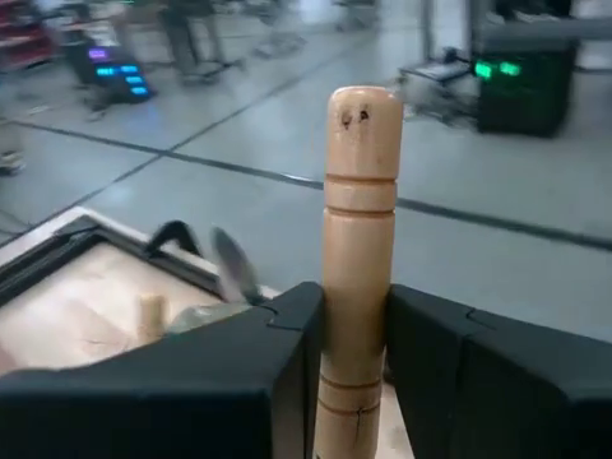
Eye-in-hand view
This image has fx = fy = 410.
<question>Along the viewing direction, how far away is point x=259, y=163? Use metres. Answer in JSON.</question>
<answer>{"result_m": 2.816}</answer>
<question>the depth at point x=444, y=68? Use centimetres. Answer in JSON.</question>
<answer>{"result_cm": 325.9}</answer>
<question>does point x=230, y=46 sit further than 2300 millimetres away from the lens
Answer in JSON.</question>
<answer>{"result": true}</answer>
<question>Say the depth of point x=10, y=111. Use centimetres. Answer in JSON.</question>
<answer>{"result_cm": 471.4}</answer>
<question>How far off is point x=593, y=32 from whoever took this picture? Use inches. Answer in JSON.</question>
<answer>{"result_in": 86.8}</answer>
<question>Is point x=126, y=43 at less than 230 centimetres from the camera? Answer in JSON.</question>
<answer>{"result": false}</answer>
